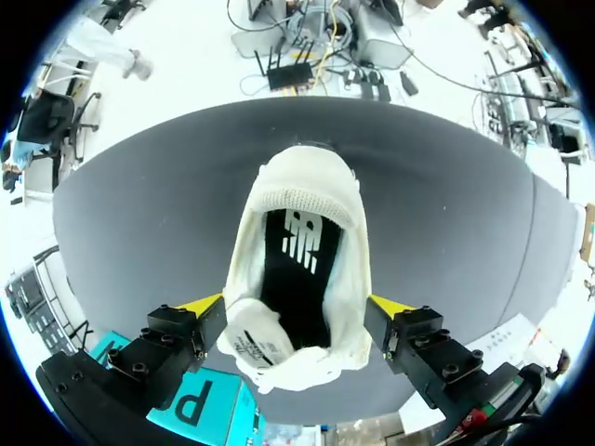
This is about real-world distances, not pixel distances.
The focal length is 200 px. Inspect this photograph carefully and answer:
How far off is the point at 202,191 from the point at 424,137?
248 millimetres

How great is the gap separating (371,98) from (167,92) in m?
1.17

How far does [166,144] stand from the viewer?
17.5 cm

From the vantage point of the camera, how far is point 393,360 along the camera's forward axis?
6.5cm

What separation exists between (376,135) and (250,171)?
0.429 ft

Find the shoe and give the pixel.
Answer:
[301,232]

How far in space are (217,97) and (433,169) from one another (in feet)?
3.48

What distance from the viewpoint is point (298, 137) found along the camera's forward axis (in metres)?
0.17

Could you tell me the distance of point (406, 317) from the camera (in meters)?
0.07

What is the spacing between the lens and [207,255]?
20.6 cm

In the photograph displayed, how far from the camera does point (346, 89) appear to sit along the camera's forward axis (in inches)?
26.90

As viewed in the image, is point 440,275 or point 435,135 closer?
point 435,135

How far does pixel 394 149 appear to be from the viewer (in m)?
0.17

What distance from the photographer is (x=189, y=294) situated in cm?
22.2

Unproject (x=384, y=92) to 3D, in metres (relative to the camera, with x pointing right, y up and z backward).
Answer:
(0.384, 0.604, -0.657)

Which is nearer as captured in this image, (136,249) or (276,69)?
(136,249)

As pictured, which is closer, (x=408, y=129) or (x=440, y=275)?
(x=408, y=129)

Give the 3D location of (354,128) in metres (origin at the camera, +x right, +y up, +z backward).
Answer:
(0.055, 0.097, -0.168)
